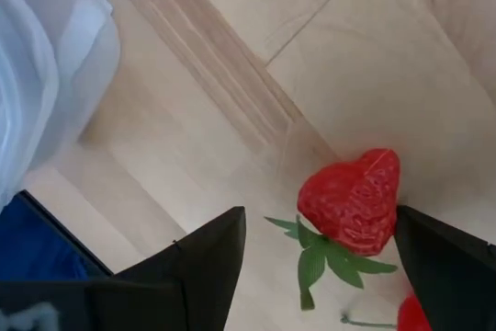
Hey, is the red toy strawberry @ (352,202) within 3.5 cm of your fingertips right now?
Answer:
yep
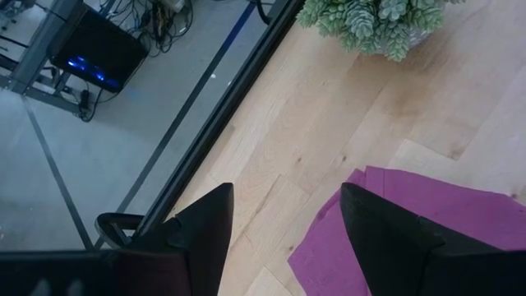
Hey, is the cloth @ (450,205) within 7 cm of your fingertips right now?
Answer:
nope
